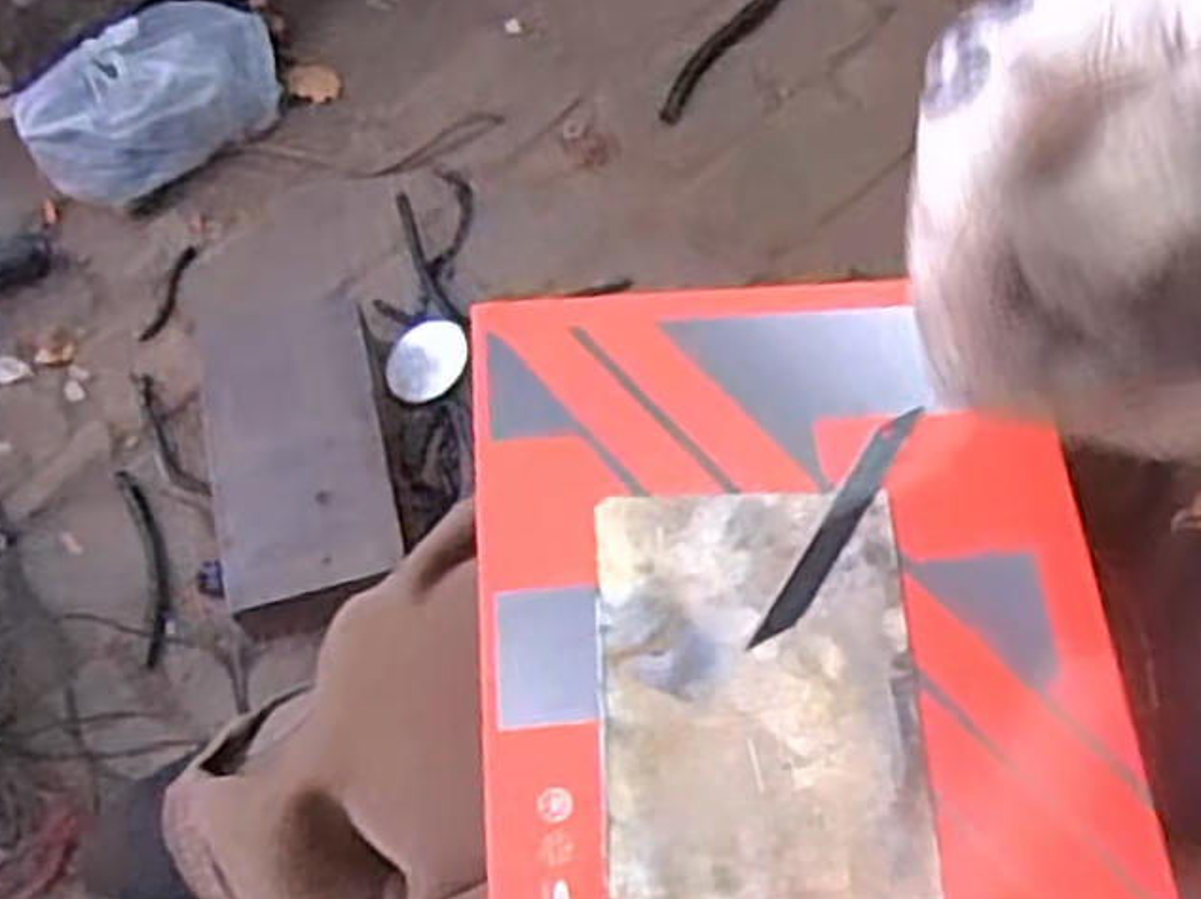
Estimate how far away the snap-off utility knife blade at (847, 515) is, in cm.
32.9
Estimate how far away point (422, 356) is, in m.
0.952
